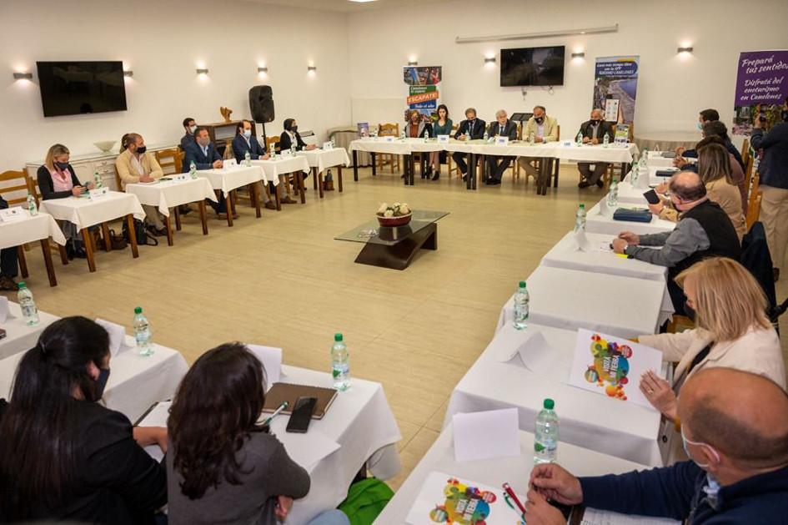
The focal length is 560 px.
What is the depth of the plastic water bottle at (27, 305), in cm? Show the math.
Opposite edges: (20, 281), (34, 325)
True size across the view ~ 23.2 cm
Size in pixels = sqrt((34 - 20)**2 + (325 - 281)**2) = 46 px
Depth = focal length * true size / size in pixels = 560 * 23.2 / 46 = 282.4 cm
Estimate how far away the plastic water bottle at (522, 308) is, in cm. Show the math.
Opposite edges: (522, 280), (520, 329)
True size across the view ~ 22.3 cm
Size in pixels = sqrt((522 - 520)**2 + (329 - 280)**2) = 49 px
Depth = focal length * true size / size in pixels = 560 * 22.3 / 49 = 254.9 cm
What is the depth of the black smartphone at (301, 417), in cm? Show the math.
Opposite edges: (308, 397), (295, 433)
True size across the view ~ 13.5 cm
Size in pixels = sqrt((308 - 295)**2 + (433 - 397)**2) = 38 px
Depth = focal length * true size / size in pixels = 560 * 13.5 / 38 = 198.9 cm
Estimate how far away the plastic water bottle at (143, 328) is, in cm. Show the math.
Opposite edges: (138, 306), (146, 356)
True size across the view ~ 22.8 cm
Size in pixels = sqrt((146 - 138)**2 + (356 - 306)**2) = 51 px
Depth = focal length * true size / size in pixels = 560 * 22.8 / 51 = 250.4 cm
